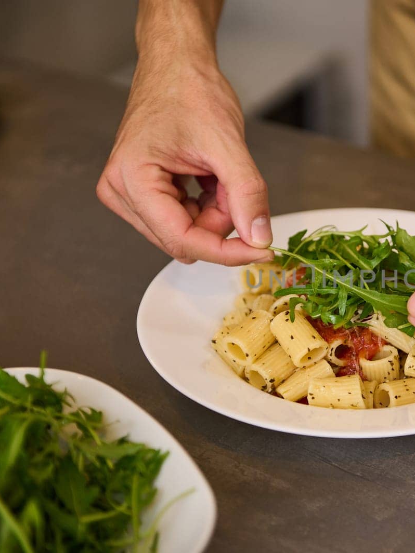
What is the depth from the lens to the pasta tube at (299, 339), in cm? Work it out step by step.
Edge pixels: (281, 312), (316, 362)
Actual span across the line of sight: about 3.3 cm
Apparent span = sqrt((316 - 281)^2 + (362 - 312)^2) = 61 px
Focal length: about 1040 px
Distance = focal length * actual span / apparent span = 1040 * 3.3 / 61 = 56.3 cm
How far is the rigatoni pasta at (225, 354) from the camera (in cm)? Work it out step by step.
Edge pixels: (219, 328), (242, 378)
Actual span across the line of sight: about 3.0 cm
Apparent span = sqrt((242 - 219)^2 + (378 - 328)^2) = 55 px
Distance = focal length * actual span / apparent span = 1040 * 3.0 / 55 = 56.7 cm
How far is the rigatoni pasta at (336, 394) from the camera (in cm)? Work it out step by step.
Edge pixels: (307, 394), (363, 394)
Actual span across the line of sight: about 2.9 cm
Apparent span = 363 - 307 = 56 px
Distance = focal length * actual span / apparent span = 1040 * 2.9 / 56 = 53.9 cm
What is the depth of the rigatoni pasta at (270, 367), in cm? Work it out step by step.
Edge pixels: (252, 385), (287, 354)
Actual span across the line of sight: about 2.5 cm
Apparent span = sqrt((287 - 252)^2 + (385 - 354)^2) = 47 px
Distance = focal length * actual span / apparent span = 1040 * 2.5 / 47 = 55.3 cm
